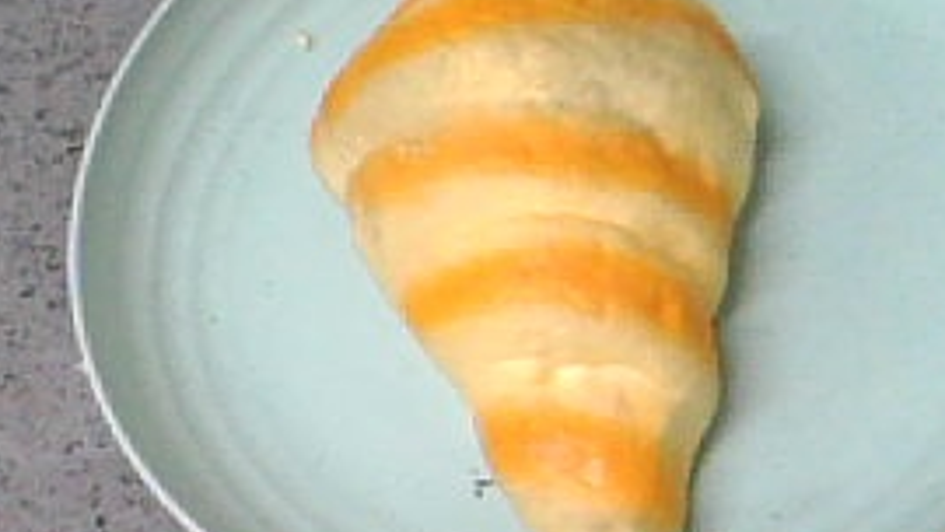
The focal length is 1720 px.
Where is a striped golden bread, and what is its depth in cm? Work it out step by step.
Position in the image: (530, 145)
Edges: (409, 325), (753, 123)
Apparent size = sqrt((753 - 409)^2 + (325 - 123)^2) = 399 px
True size ≈ 7.3 cm
Distance = focal length * true size / apparent size = 1720 * 7.3 / 399 = 31.5 cm
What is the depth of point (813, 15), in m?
0.354
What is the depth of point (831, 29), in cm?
35.1
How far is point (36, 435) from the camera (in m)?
0.356
